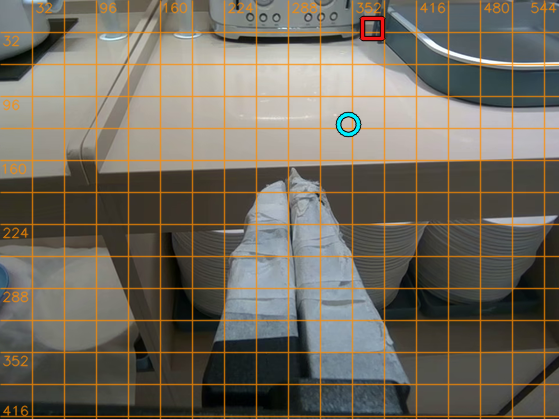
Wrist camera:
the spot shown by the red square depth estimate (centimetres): 75.7
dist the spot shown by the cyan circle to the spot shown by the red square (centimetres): 38.0
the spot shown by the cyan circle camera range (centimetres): 48.8
